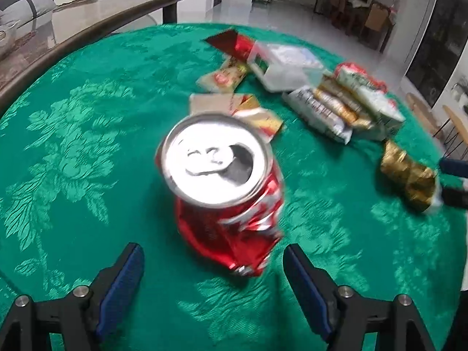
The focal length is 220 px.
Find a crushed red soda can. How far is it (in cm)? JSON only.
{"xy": [221, 171], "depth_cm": 10.6}
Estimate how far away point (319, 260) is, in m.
0.130
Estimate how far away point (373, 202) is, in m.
0.159
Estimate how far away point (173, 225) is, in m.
0.139
